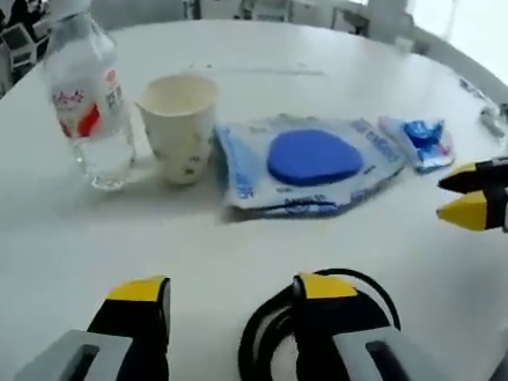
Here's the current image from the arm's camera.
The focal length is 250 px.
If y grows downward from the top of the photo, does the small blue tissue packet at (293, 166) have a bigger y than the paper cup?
yes
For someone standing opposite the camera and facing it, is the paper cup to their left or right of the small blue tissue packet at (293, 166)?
right
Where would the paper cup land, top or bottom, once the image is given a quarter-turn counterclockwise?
bottom
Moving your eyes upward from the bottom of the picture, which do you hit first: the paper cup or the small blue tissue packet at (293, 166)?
the small blue tissue packet
